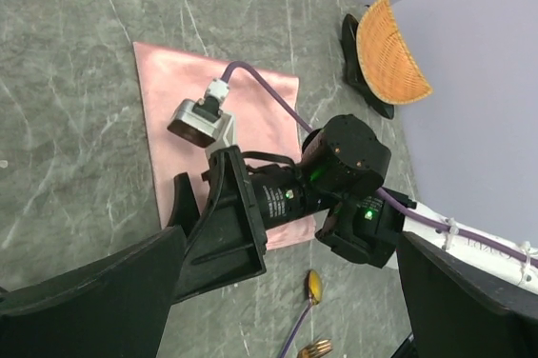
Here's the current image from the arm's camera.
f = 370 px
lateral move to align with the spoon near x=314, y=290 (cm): right by 2
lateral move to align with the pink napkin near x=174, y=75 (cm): left by 14
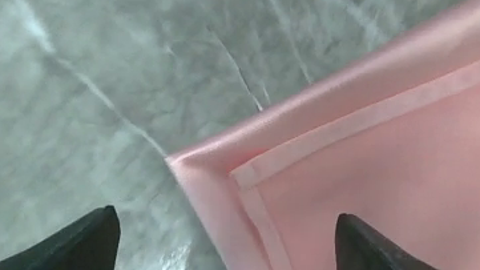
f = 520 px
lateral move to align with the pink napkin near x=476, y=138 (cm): right by 10
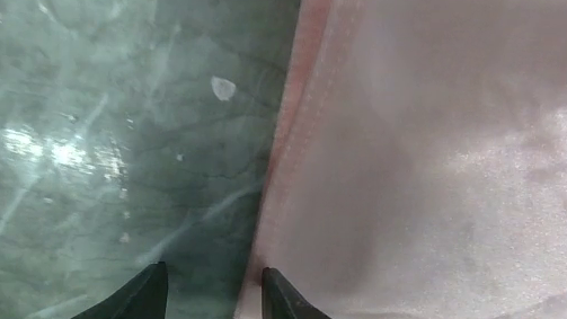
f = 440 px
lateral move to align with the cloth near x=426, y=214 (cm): right by 7
